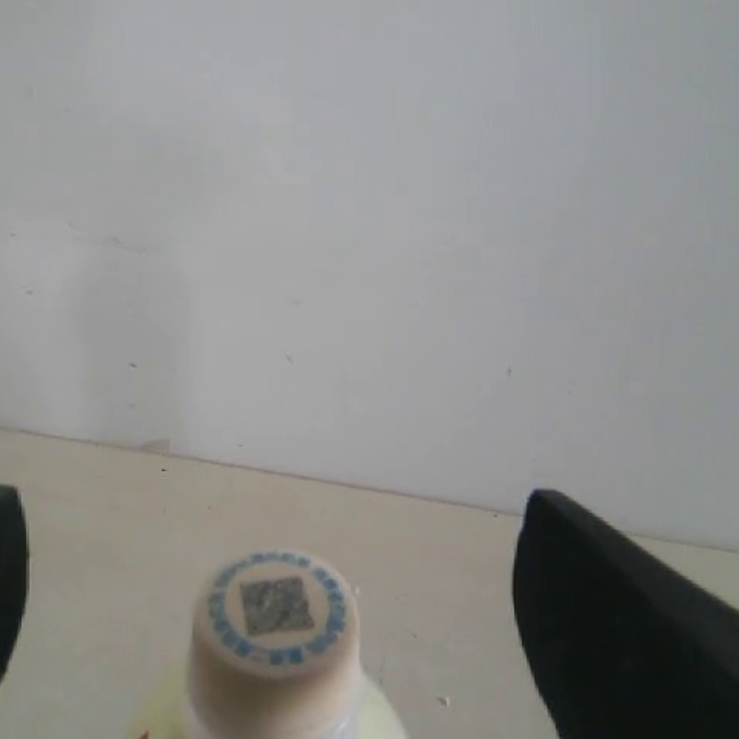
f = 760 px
(1) which direction should the robot hand go, and how much, to face the white cap at (276, 673) straight on
A. left 0.0 inches, then up 0.8 inches
B. left 0.0 inches, then down 0.8 inches
Solution: B
(2) What's the depth of the white cap at (276, 673) in this frame?
A. 19.1 inches
B. 4.8 inches
C. 12.1 inches
D. 7.6 inches
Solution: B
